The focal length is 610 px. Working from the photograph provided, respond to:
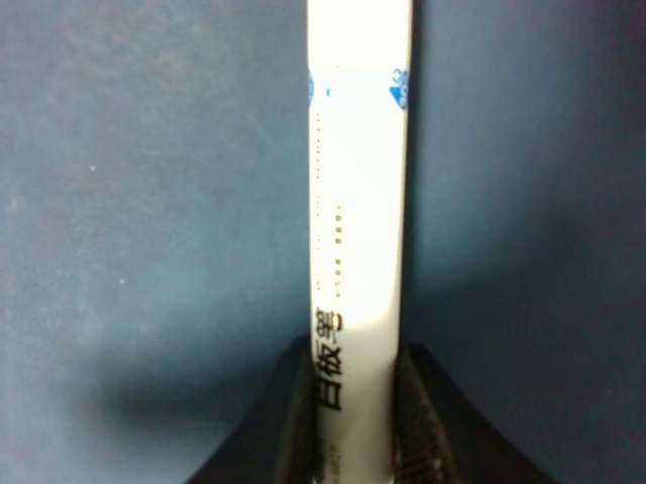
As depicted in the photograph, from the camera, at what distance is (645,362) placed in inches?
4.57

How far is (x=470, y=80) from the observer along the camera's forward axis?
10.8 centimetres

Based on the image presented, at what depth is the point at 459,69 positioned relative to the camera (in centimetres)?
10.8

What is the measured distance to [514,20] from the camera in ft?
0.35

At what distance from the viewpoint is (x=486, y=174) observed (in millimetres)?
111

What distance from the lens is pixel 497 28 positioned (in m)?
0.11
